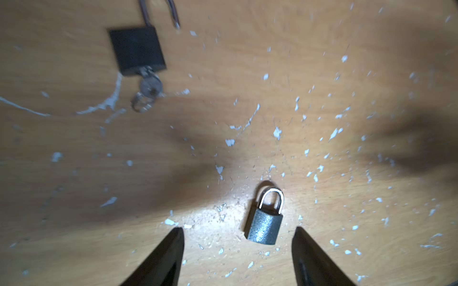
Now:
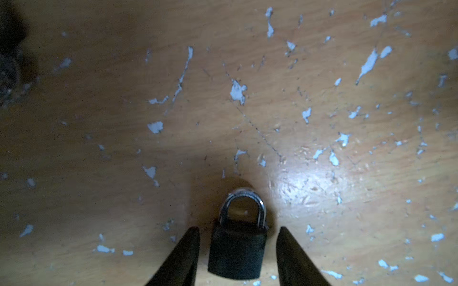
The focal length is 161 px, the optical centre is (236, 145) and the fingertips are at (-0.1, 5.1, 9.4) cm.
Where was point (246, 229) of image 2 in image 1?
[271, 213]
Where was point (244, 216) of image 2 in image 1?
[269, 206]
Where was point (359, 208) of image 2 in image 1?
[324, 207]
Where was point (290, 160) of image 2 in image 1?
[296, 175]
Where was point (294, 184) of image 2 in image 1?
[296, 189]
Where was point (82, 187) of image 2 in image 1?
[169, 172]
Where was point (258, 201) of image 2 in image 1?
[280, 195]
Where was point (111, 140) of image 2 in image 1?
[200, 144]
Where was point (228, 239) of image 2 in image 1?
[263, 217]
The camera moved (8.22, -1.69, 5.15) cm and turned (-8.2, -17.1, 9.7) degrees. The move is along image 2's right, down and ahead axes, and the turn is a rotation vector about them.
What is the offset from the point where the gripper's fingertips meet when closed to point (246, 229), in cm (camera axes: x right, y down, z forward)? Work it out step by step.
Match in image 1: (271, 213)
Lens distortion: small
With the camera's turn undone = (271, 213) rotated by (8.2, 17.1, -9.7) degrees = (334, 182)
Parallax in x = 334 - 246 = 88 px
Pixels from centre = 334 - 236 = 98 px
Depth = (focal length · move right - pixels from centre · move ahead) / parallax = (161 · 8.22 - 98 · 5.15) / 88 = (1323.42 - 504.7) / 88 = 818.72 / 88 = 9.3 cm
Right of the camera ≈ 0.6 cm
Down from the camera ≈ 4.5 cm
From the fingertips = (right, down, depth) - fingertips = (0.6, 4.5, 9.3) - (-0.1, 5.1, 9.4) = (0.7, -0.6, -0.1) cm
Between the fingers? yes
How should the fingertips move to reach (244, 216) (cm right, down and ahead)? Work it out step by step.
Match in image 1: (269, 206)
Lens distortion: small
With the camera's turn undone = (269, 206) rotated by (8.2, 17.1, -9.7) degrees = (330, 175)
Parallax in x = 330 - 244 = 86 px
Pixels from centre = 330 - 236 = 94 px
Depth = (focal length · move right - pixels from centre · move ahead) / parallax = (161 · 8.22 - 94 · 5.15) / 86 = (1323.42 - 484.1) / 86 = 839.32 / 86 = 9.8 cm
Right of the camera ≈ 0.5 cm
Down from the camera ≈ 4.0 cm
From the fingertips = (right, down, depth) - fingertips = (0.5, 4.0, 9.8) - (-0.1, 5.1, 9.4) = (0.6, -1.1, 0.4) cm
Between the fingers? maybe
